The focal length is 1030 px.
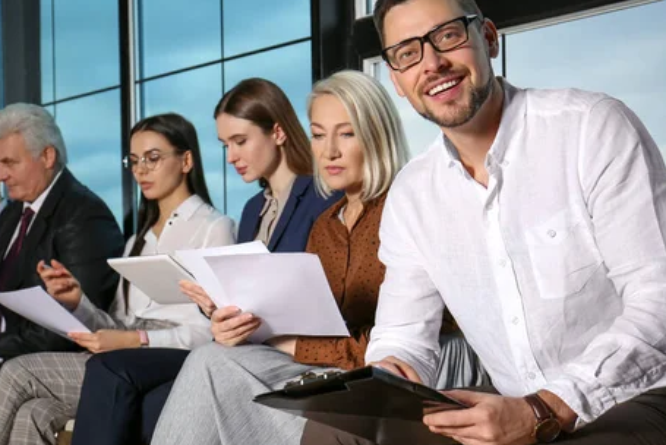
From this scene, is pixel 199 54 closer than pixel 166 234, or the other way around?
pixel 166 234

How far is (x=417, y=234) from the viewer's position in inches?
71.4

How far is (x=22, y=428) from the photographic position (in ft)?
8.94

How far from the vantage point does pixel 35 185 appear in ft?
11.5

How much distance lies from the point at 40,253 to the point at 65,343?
35 cm

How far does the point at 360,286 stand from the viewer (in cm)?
228

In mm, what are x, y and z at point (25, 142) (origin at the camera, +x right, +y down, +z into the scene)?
(-1054, -273, 3544)

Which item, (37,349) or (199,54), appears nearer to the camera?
(37,349)

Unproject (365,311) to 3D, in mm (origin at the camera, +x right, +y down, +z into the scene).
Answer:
(71, 195, 2278)

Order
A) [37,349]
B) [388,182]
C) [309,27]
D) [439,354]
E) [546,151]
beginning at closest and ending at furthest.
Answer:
[546,151] → [439,354] → [388,182] → [37,349] → [309,27]

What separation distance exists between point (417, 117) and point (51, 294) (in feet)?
3.93

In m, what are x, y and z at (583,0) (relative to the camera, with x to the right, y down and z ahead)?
(0.63, -0.56, 2.60)

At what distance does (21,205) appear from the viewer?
12.0 feet

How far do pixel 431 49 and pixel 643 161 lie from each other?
0.40m

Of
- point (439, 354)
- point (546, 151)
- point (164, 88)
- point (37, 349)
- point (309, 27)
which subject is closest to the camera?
point (546, 151)

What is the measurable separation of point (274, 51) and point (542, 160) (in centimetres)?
224

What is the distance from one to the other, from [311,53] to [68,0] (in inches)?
71.3

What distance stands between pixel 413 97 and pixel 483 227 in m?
0.25

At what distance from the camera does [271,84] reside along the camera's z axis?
114 inches

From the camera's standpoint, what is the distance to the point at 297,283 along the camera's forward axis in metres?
2.08

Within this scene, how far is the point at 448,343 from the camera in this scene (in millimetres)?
2077

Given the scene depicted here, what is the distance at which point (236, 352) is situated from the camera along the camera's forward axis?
2208 millimetres

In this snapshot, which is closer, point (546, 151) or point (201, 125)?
point (546, 151)
